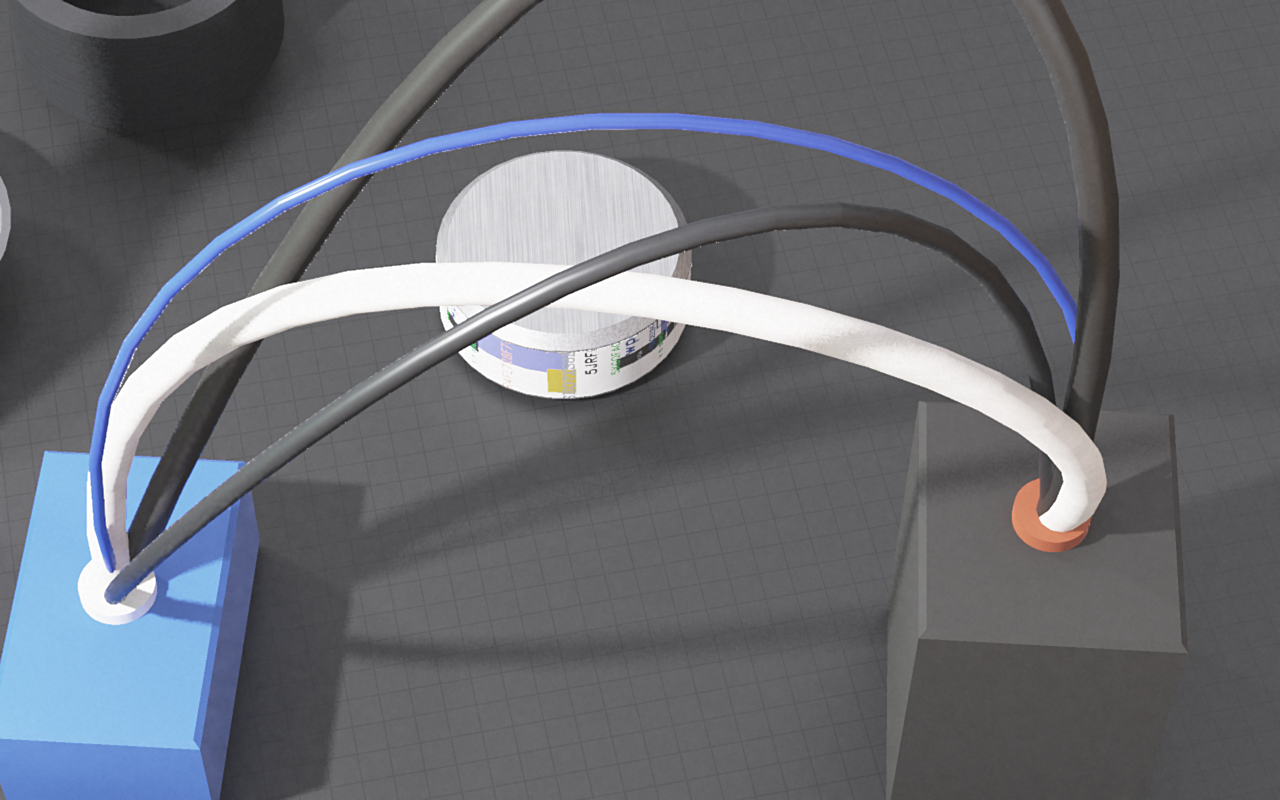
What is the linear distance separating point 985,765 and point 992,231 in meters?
0.238

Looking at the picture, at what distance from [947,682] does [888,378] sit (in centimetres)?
19.1

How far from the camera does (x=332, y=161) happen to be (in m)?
1.044

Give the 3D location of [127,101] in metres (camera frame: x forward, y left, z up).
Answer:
(1.039, 0.180, 0.105)

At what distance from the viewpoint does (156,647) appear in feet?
2.863

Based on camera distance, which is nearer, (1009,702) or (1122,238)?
(1009,702)

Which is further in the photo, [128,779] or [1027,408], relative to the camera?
[128,779]

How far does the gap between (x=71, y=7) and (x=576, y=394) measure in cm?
22.4

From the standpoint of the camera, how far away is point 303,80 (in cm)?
106.6

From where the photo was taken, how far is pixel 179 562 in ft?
2.920

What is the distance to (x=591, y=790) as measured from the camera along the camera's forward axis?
90.1 centimetres

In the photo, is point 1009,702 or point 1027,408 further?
point 1009,702

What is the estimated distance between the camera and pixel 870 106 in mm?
1062

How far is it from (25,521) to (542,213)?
0.646 feet

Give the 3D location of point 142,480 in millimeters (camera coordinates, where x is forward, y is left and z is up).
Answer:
(907, 153, -25)

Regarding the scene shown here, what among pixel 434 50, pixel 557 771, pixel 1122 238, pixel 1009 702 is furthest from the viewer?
pixel 1122 238

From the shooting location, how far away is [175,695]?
2.833 feet

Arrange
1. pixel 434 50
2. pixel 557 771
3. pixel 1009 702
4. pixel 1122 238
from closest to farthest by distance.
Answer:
1. pixel 434 50
2. pixel 1009 702
3. pixel 557 771
4. pixel 1122 238

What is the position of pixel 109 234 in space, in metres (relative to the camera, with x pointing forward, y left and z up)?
(1.024, 0.184, 0.057)

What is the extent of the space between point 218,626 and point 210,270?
17.8 cm

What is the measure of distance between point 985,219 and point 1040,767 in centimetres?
18.7

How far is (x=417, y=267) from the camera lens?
0.756 metres

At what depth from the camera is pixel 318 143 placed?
3.442ft
